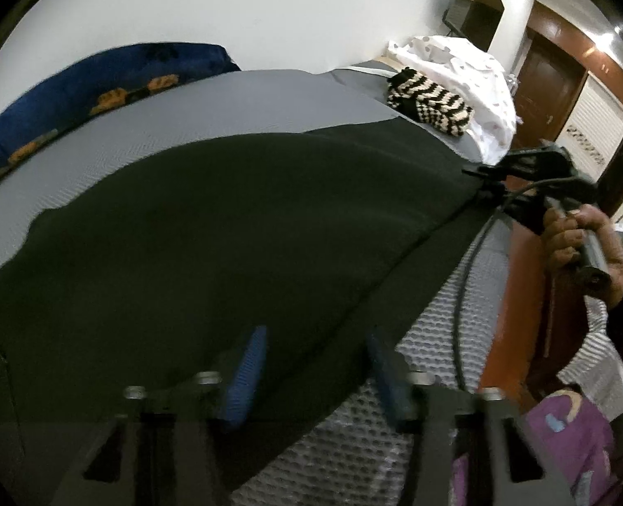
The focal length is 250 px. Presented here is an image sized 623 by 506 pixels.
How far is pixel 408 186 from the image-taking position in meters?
0.21

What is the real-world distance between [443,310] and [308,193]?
0.13m

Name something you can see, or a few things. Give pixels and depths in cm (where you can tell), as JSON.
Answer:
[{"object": "dark pants", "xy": [229, 230], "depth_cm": 15.4}, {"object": "white dotted cloth", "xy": [469, 74], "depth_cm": 70.7}, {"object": "white wall", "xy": [229, 21]}, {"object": "grey mesh mattress", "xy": [106, 148]}, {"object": "blue cushion", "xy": [85, 94]}, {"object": "cable", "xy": [457, 320]}]

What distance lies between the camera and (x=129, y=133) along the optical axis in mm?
234

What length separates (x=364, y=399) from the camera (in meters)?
0.11

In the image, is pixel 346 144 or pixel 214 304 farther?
pixel 346 144

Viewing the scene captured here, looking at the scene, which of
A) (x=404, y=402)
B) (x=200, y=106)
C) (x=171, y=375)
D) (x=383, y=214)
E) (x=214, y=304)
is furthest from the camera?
(x=200, y=106)

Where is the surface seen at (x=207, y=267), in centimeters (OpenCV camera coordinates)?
(-5.8, 0.8, 13.4)

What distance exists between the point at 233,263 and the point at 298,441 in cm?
10.0

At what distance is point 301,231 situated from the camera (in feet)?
0.53

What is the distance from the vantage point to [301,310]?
0.420ft

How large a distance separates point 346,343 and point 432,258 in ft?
0.32

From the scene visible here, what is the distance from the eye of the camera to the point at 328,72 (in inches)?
25.76

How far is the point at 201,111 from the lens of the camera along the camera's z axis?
0.28 meters

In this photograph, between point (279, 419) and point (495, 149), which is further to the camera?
point (495, 149)

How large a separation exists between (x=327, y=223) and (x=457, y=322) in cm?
11.4

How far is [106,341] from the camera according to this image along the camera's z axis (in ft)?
0.31

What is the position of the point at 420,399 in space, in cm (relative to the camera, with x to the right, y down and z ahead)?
(3.5, 4.6, 6.6)
